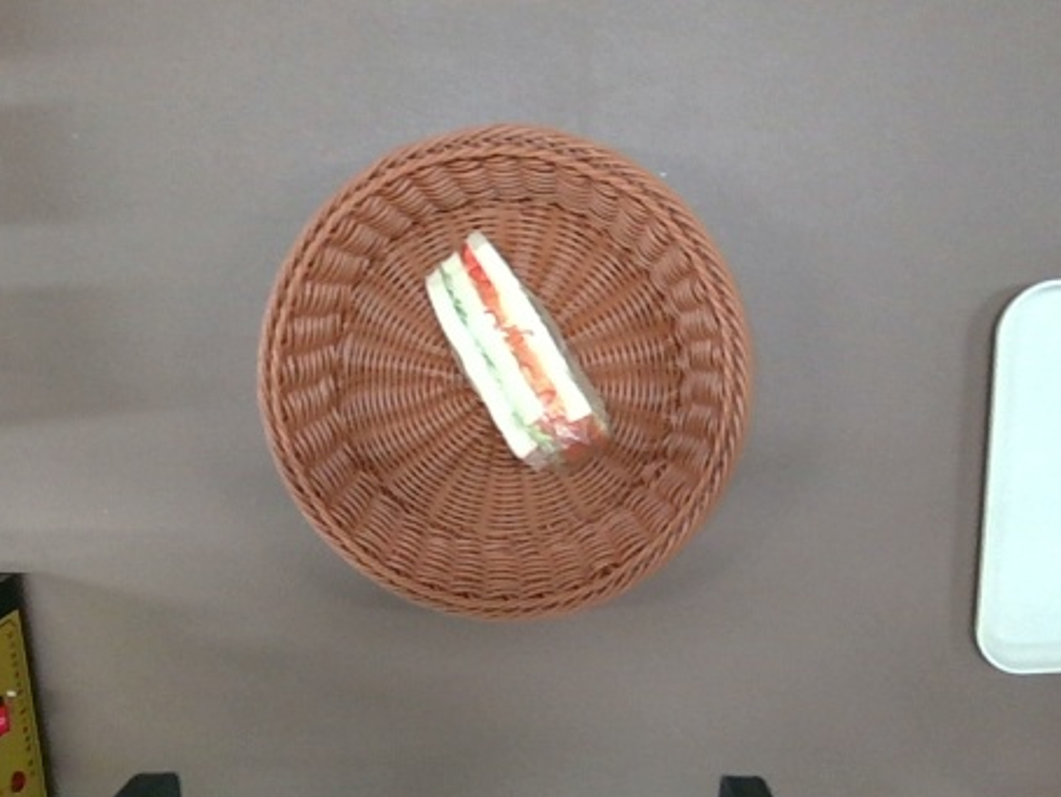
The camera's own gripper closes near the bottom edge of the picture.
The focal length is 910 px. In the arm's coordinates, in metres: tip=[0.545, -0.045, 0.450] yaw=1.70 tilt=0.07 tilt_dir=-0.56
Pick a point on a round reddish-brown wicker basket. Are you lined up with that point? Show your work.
Round reddish-brown wicker basket: at (396, 463)
Spot straight below the gripper: (523, 466)
Gap right in the image ~ -0.089 m
Gap up in the image ~ -0.020 m
Image right, in the arm's axes = (cos(yaw), sin(yaw)) = (cos(1.70), sin(1.70)) = (-0.129, 0.992)
Image up, in the arm's axes = (-sin(yaw), cos(yaw)) = (-0.992, -0.129)
Move = gap right * image right + gap up * image up = -0.089 * (-0.129, 0.992) + (-0.020) * (-0.992, -0.129) = (0.031, -0.086) m
Target = tip + move = (0.545, -0.045) + (0.031, -0.086) = (0.576, -0.131) m
Distance to move = sqrt(0.031**2 + (-0.086)**2) = 0.091 m
Lined up (within 0.02 m)? 0.091 >= 0.02, so no
